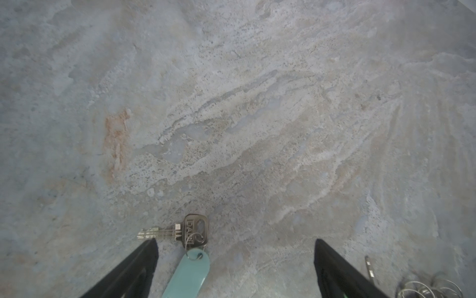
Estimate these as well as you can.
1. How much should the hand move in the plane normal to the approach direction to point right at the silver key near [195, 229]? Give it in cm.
Go 3.1 centimeters to the left and 2.3 centimeters down.
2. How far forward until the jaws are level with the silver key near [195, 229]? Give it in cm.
About 2.9 centimeters, forward only.
